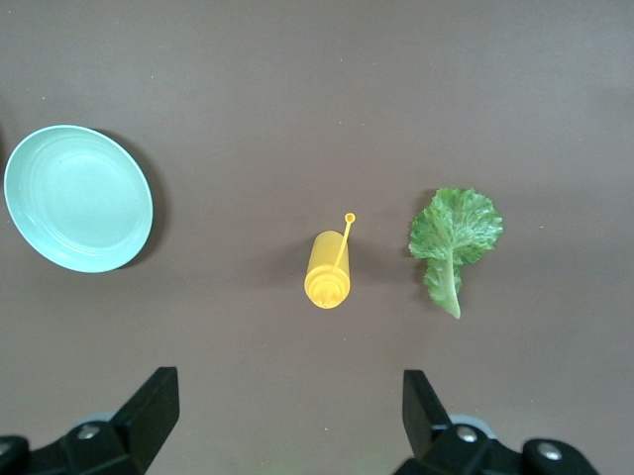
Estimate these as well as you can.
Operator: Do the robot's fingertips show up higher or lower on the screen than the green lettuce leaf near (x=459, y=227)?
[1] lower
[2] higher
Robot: 1
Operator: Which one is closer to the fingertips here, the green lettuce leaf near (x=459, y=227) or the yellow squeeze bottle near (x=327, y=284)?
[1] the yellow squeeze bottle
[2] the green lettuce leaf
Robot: 1
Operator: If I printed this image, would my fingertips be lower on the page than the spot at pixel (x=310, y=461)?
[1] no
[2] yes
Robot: 1
